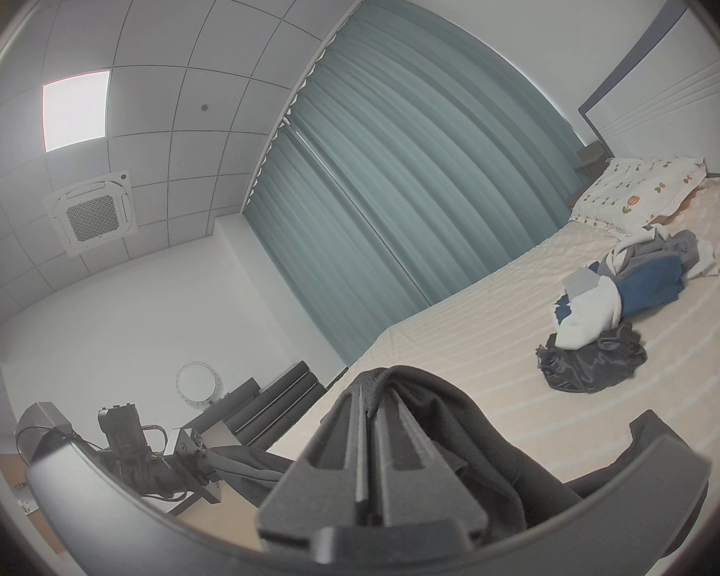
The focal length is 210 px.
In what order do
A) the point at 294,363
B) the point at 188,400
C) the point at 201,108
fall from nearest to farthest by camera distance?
the point at 201,108, the point at 188,400, the point at 294,363

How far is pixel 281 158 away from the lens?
7.122 feet

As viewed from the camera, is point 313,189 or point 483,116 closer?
point 483,116

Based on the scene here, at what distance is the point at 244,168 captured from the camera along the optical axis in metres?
2.29

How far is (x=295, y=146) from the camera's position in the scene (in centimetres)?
200.3

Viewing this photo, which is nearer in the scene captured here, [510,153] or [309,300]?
[510,153]

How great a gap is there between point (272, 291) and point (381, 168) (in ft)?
6.87

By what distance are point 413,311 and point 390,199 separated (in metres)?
1.05

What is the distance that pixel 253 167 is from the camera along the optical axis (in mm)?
2355

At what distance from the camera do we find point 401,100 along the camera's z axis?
1303 mm

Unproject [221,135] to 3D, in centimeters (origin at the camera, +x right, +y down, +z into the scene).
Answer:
(-145.0, -155.3, 164.7)

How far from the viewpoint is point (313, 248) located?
242.2 centimetres

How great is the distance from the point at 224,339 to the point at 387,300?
2.13 metres

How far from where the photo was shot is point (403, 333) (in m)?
1.39

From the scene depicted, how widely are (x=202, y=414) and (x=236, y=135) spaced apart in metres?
2.94

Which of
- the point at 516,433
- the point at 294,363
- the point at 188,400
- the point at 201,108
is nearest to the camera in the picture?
the point at 516,433

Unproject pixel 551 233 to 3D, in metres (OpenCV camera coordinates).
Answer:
(1.331, -0.363, 1.133)

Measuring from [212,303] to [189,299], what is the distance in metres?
0.32

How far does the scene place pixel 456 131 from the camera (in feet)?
3.99

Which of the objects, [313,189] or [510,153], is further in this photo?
[313,189]

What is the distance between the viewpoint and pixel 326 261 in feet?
7.84

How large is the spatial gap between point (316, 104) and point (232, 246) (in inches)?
83.06

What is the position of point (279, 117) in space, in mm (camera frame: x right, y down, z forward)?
(-925, -1918, 1906)
